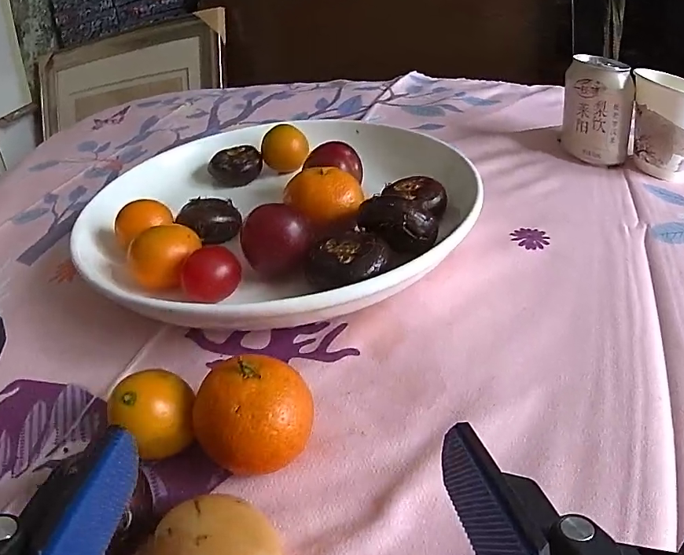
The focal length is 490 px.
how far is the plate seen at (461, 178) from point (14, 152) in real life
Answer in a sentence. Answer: That's roughly 150.2 centimeters.
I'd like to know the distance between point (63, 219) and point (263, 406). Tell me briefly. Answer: Somewhere around 30.9 centimeters.
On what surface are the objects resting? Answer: The objects are resting on a table covered with a pink, patterned tablecloth.
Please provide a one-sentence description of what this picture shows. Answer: A gripper is positioned over a table with a pink patterned cloth, on which there are a white plate of assorted fruit and dark round items, several loose fruits, a can and a paper cup.
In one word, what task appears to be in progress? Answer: Sorting
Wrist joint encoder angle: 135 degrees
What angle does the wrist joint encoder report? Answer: 135 degrees
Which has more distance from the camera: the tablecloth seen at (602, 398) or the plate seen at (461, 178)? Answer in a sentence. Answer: The plate is further.
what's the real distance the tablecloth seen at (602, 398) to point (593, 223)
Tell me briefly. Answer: 15.4 centimeters
